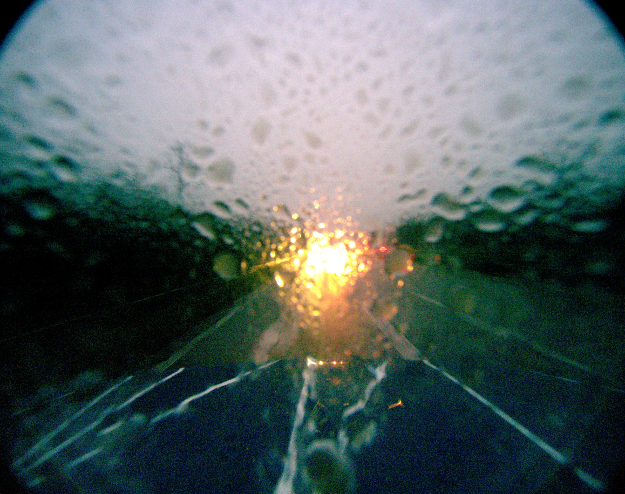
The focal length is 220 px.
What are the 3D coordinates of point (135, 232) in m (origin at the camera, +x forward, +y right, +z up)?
(14.60, -11.85, 1.13)

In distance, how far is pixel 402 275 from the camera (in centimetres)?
1242

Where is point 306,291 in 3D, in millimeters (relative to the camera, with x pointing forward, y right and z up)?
(8437, -296, -1628)

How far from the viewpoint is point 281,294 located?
8.25 m

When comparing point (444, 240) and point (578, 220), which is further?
point (444, 240)

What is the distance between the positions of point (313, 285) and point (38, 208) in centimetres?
1180

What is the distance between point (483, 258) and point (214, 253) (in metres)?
22.4

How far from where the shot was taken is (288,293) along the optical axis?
841cm

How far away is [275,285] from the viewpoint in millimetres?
10481

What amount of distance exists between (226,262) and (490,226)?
4902 cm

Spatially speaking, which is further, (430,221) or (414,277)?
(430,221)

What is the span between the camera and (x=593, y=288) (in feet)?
24.0

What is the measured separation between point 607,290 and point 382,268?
421 inches

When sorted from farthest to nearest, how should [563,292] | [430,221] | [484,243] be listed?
1. [430,221]
2. [484,243]
3. [563,292]

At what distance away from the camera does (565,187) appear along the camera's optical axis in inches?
1492

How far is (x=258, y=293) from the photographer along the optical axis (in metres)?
8.64

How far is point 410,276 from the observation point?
12369mm

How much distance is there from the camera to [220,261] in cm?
2057

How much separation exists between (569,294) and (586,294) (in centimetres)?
86

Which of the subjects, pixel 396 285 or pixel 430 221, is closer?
pixel 396 285

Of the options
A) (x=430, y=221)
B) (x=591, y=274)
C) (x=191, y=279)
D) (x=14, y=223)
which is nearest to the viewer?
(x=591, y=274)

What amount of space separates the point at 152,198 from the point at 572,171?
58.6 meters

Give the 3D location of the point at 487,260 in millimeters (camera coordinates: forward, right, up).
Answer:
(12465, 9867, -652)
